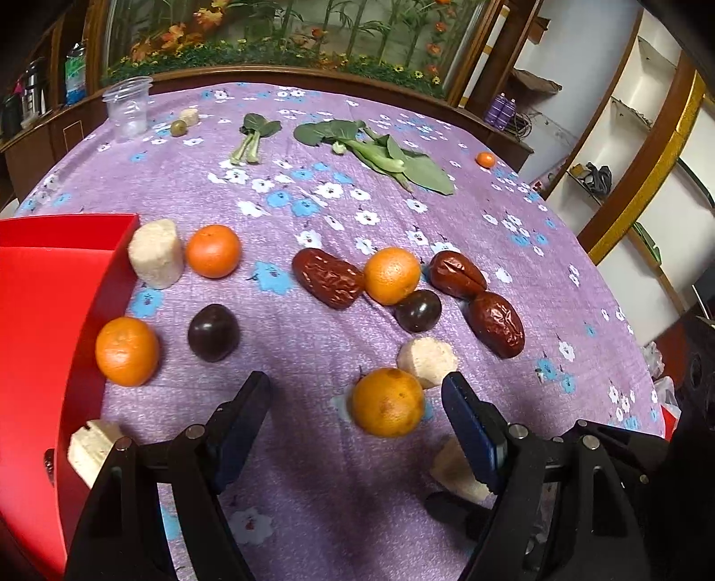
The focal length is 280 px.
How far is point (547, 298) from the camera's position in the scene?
0.243m

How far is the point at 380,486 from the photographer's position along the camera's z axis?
0.354ft

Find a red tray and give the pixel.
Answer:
(40, 313)

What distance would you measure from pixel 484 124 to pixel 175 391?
1630mm

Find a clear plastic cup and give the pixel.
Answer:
(127, 109)

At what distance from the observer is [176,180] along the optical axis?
19.6 centimetres

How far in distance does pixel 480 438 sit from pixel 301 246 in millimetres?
158

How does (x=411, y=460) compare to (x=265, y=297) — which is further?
(x=265, y=297)

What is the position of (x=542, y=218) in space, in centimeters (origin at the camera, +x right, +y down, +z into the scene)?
(32.3, -14.4, 38.4)

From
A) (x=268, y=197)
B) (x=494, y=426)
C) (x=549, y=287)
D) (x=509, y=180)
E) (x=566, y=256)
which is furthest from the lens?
(x=509, y=180)

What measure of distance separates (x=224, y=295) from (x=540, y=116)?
1.946 m

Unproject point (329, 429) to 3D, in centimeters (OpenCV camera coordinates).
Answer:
(-1.3, 6.1, 11.9)

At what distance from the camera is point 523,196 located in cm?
42.0

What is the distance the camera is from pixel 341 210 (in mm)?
222

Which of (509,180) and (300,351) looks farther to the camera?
(509,180)

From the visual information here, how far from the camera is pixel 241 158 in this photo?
0.780 ft

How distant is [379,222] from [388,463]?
0.181 meters

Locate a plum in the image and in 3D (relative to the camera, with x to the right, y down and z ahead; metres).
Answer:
[212, 331], at (-0.066, 0.014, 0.114)

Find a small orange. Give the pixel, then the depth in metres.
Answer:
(485, 159), 0.434 metres

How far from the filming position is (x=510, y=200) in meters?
0.381

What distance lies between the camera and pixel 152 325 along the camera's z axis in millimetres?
122
